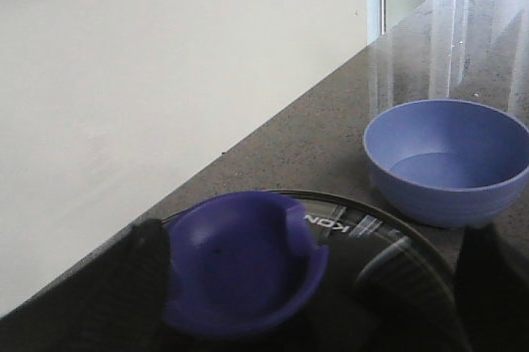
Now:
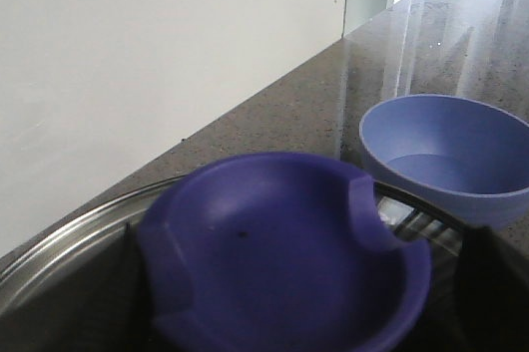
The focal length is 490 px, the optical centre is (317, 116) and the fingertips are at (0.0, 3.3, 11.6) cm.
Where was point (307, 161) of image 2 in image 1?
[261, 197]
